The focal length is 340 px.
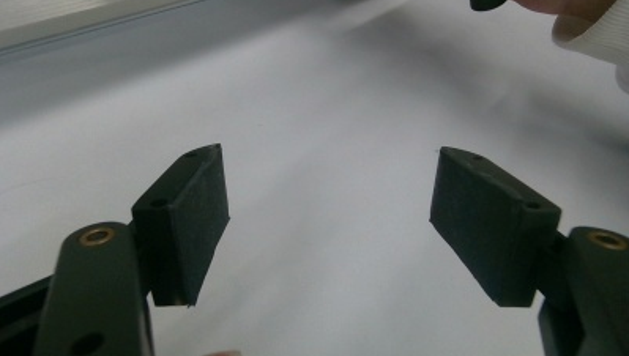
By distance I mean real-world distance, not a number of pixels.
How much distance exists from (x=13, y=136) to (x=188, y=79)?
0.088 metres

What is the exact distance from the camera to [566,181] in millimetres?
238

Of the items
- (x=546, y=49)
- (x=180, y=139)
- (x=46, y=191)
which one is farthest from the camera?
(x=546, y=49)

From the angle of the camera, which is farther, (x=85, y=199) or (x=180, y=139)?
(x=180, y=139)

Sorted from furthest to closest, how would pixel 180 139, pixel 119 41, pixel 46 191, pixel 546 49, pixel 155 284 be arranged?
pixel 546 49 → pixel 119 41 → pixel 180 139 → pixel 46 191 → pixel 155 284

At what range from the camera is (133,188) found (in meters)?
0.158

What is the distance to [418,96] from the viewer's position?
0.242 m

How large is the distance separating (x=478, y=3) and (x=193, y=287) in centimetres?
26.4

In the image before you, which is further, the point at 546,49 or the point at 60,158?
the point at 546,49

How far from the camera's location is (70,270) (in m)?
0.062

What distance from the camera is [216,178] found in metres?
0.099

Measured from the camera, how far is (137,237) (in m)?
0.073

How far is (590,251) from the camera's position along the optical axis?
0.219 ft

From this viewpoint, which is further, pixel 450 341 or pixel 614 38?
pixel 614 38

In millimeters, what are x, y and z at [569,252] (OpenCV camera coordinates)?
(51, 15, 69)

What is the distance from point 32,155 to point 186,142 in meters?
0.068

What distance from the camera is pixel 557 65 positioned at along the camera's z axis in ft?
1.025

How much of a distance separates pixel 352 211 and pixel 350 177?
21mm

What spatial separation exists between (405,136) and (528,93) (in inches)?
5.36

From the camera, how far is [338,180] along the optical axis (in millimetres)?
190

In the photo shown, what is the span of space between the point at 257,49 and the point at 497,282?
20.0 centimetres

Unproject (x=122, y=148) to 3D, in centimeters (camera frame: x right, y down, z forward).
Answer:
(-9.5, -1.4, 16.6)

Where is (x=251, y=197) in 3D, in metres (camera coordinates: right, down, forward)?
(-0.032, 0.010, 0.171)
